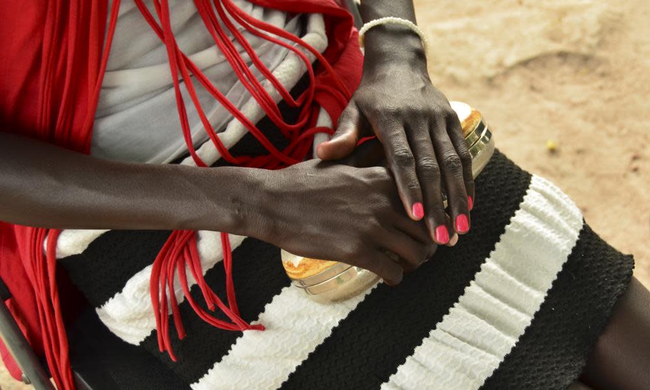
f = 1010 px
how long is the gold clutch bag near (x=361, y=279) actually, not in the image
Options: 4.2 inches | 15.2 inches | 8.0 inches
8.0 inches
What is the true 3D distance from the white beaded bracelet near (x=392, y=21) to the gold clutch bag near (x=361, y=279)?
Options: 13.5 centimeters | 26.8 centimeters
26.8 centimeters
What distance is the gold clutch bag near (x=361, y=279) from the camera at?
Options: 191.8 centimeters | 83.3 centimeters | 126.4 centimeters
83.3 centimeters
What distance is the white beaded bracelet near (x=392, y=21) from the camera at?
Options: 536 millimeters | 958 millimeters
958 millimeters
